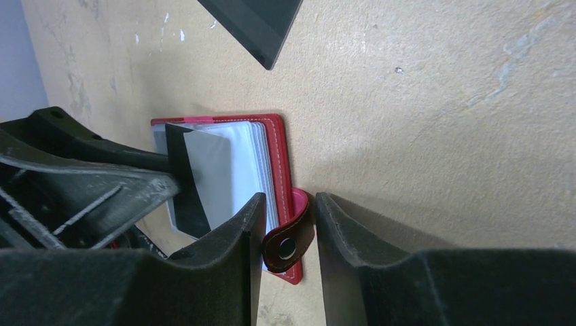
[request] camera to the point at (72, 113) distance pls
(a) 671 mm
(b) 435 mm
[reply] (b)
[request] camera to the point at (328, 147) distance pls
(a) 84 mm
(b) 141 mm
[reply] (b)
[request] camera to the point at (77, 109) distance pls
(a) 413 mm
(b) 232 mm
[reply] (a)
[request] camera to the point at (378, 46) distance pls
(a) 113 mm
(b) 25 mm
(c) 12 mm
(d) 53 mm
[reply] (a)
[request] camera to the point at (437, 20) distance pls
(a) 22 mm
(b) 97 mm
(c) 46 mm
(d) 10 mm
[reply] (b)
